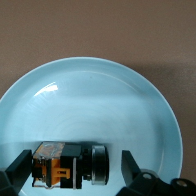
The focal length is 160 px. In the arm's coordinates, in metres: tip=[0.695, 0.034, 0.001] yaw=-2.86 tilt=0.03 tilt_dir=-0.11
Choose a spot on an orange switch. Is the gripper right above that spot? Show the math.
Orange switch: at (70, 165)
Spot straight below the gripper: (76, 159)
Gap right in the picture ≈ -0.003 m
Gap up in the picture ≈ 0.009 m (as if seen from straight overhead; perspective puts the point's pixel below the landing spot)
Picture right, in the arm's axes = (cos(yaw), sin(yaw)) = (cos(-2.86), sin(-2.86)) = (-0.961, -0.278)
Picture up, in the arm's axes = (-sin(yaw), cos(yaw)) = (0.278, -0.961)
Move = gap right × picture right + gap up × picture up = -0.003 × (-0.961, -0.278) + 0.009 × (0.278, -0.961) = (0.005, -0.008) m
Target = tip + move = (0.695, 0.034) + (0.005, -0.008) = (0.700, 0.026) m
Distance to move = √(0.005² + (-0.008)²) = 0.009 m
Lined up (within 0.02 m)? 0.009 < 0.02, so yes
